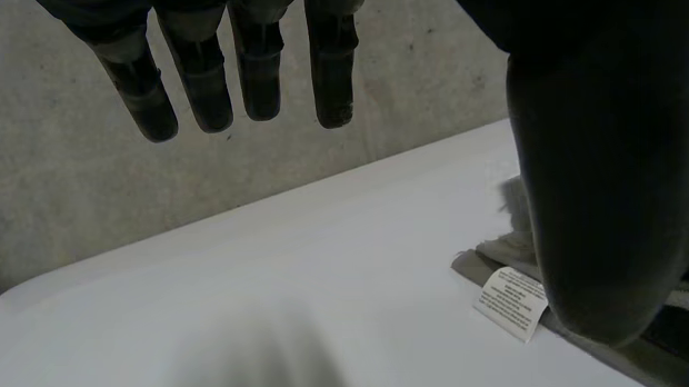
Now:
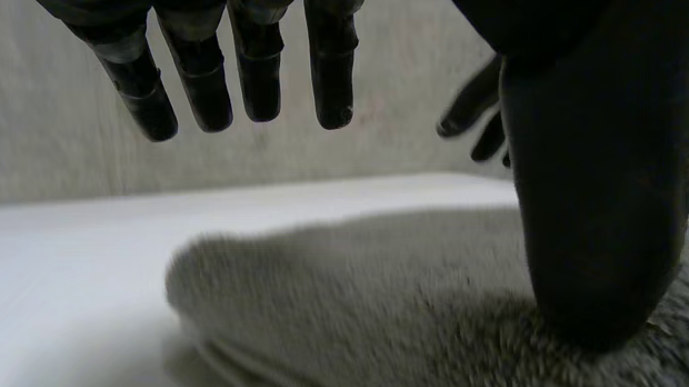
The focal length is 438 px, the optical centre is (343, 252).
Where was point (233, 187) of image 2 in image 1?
[460, 132]
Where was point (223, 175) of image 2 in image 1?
[451, 122]
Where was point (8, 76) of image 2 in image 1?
[291, 81]
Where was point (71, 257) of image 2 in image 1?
[406, 210]
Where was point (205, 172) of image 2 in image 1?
[435, 124]
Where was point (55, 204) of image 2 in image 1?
[332, 176]
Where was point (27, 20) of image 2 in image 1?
[297, 32]
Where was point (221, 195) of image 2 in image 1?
[458, 141]
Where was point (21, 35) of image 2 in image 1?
[295, 45]
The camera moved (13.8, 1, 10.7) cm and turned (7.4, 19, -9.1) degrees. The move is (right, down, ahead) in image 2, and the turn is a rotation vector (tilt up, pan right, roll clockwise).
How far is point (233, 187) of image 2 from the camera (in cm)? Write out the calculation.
Same point in image 1: (460, 132)
Lens distortion: small
Corrected for the turn = (460, 132) rotated by (-7.4, -19, 9.1) degrees = (323, 202)
Parallax in x = 323 - 233 = 90 px
Pixels from centre = 323 - 343 = -20 px
Depth = (focal length * move right - pixels from centre * move ahead) / parallax = (438 * 13.8 - (-20) * 10.7) / 90 = (6044.4 - (-214)) / 90 = 6258.4 / 90 = 69.5 cm
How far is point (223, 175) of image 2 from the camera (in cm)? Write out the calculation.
Same point in image 1: (451, 122)
Lens distortion: small
Corrected for the turn = (451, 122) rotated by (-7.4, -19, 9.1) degrees = (317, 191)
Parallax in x = 317 - 223 = 94 px
Pixels from centre = 317 - 343 = -26 px
Depth = (focal length * move right - pixels from centre * move ahead) / parallax = (438 * 13.8 - (-26) * 10.7) / 94 = (6044.4 - (-278.2)) / 94 = 6322.6 / 94 = 67.3 cm
